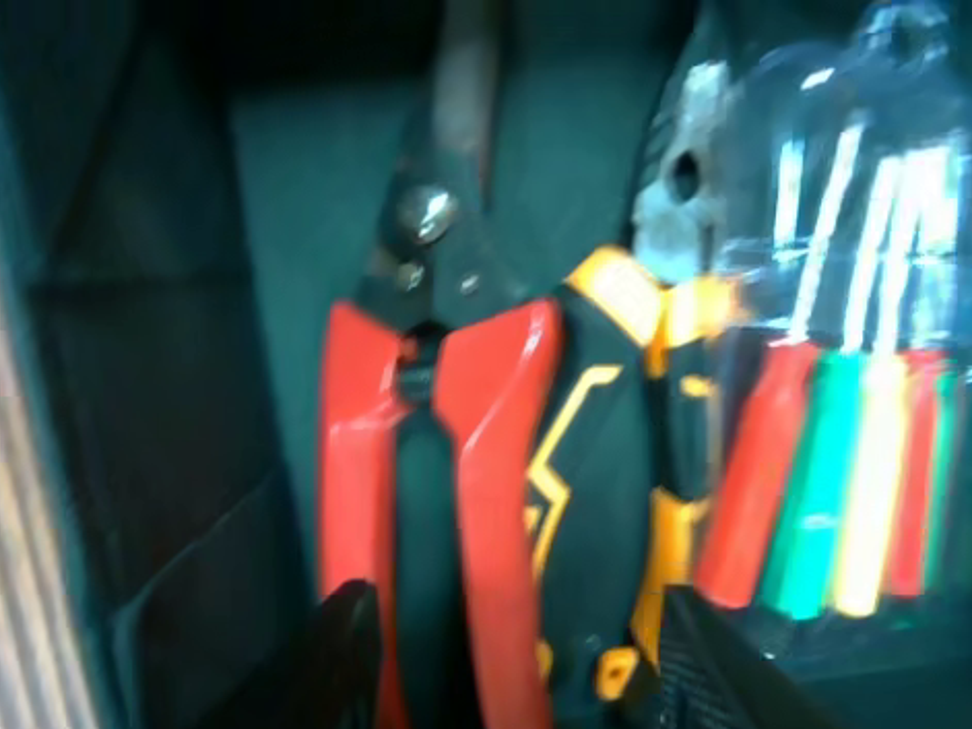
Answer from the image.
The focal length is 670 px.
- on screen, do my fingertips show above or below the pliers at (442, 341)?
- In the image, the fingertips are below the pliers at (442, 341).
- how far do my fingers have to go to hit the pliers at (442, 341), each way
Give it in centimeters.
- Approximately 1.6 cm left, 2.0 cm up and 5.3 cm forward.
